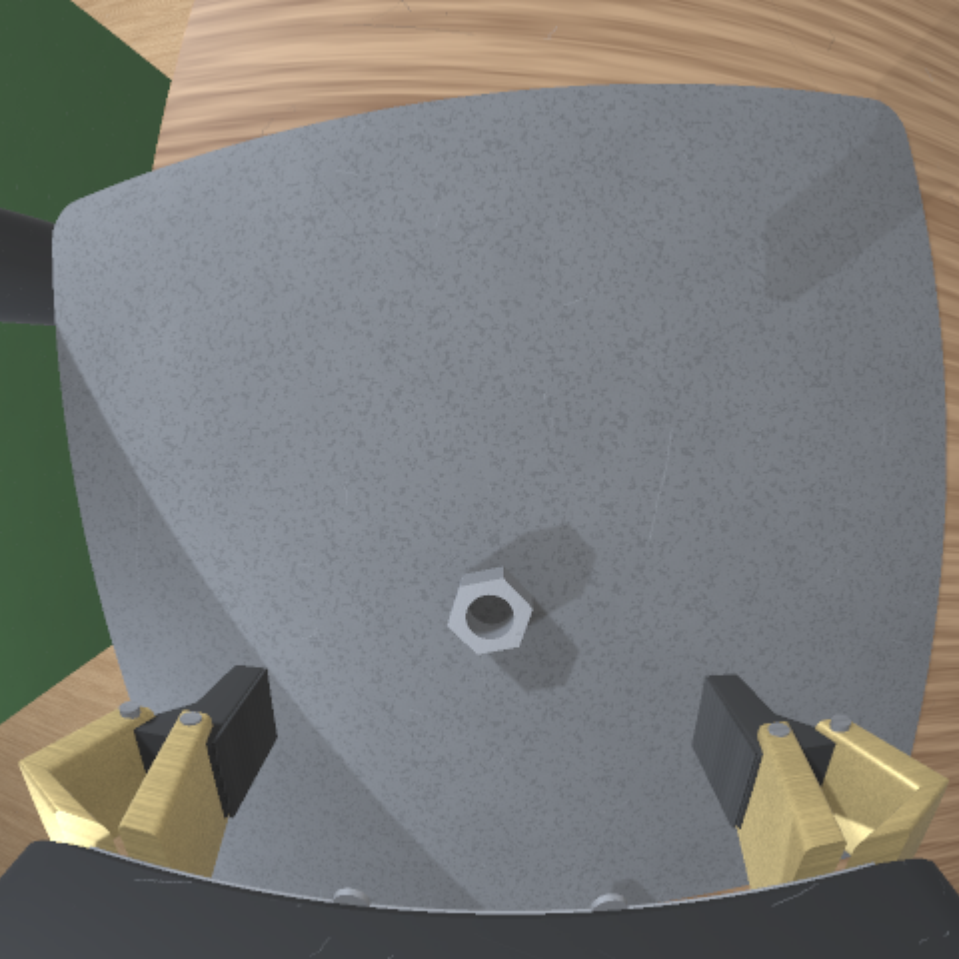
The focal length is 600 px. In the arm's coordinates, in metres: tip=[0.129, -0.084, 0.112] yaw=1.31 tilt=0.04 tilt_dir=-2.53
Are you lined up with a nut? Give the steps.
Nut: at (482, 630)
Where the gripper would land: (495, 598)
Error right in the picture ≈ -0.004 m
Error up in the picture ≈ -0.009 m
Picture right, in the arm's axes = (cos(yaw), sin(yaw)) = (cos(1.31), sin(1.31)) = (0.258, 0.966)
Picture up, in the arm's axes = (-sin(yaw), cos(yaw)) = (-0.966, 0.258)
Move = error right * picture right + error up * picture up = -0.004 * (0.258, 0.966) + (-0.009) * (-0.966, 0.258) = (0.008, -0.006) m
Goal = tip + move = (0.129, -0.084) + (0.008, -0.006) = (0.137, -0.090) m
Length of the move = sqrt(0.008^2 + (-0.006)^2) = 0.010 m
Lined up (within 0.02 m)? 0.010 < 0.02, so yes
